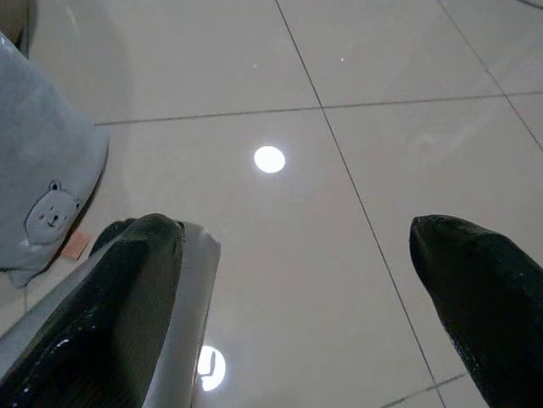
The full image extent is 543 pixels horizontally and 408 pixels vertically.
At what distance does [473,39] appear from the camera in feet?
3.336

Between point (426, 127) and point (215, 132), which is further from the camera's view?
point (426, 127)

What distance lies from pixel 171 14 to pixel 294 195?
508 millimetres

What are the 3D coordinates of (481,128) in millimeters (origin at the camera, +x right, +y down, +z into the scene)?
(518, -181, 857)

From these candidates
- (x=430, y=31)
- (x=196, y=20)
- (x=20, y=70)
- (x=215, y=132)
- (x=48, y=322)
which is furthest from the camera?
(x=430, y=31)

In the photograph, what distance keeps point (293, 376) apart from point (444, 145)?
0.620 meters

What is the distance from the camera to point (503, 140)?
861mm

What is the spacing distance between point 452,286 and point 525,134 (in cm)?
102.6

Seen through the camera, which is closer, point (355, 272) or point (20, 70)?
point (20, 70)

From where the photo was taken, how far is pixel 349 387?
1.602 feet

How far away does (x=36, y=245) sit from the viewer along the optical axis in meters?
0.455

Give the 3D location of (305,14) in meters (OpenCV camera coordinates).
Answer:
(0.080, -0.472, 0.869)

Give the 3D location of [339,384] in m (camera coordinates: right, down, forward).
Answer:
(0.094, 0.258, 0.487)

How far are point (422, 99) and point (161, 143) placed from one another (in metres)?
0.633

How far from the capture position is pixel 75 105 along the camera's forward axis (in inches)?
23.09

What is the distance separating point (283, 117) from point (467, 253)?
644 mm

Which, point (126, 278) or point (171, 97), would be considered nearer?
point (126, 278)

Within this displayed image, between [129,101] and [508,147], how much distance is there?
879 mm

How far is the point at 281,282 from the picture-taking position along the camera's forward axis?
53.5 centimetres

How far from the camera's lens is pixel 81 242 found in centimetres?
49.1

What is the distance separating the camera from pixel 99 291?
62mm

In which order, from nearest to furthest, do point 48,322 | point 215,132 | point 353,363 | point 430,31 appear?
point 48,322
point 353,363
point 215,132
point 430,31

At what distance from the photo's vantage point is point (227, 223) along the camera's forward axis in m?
0.556
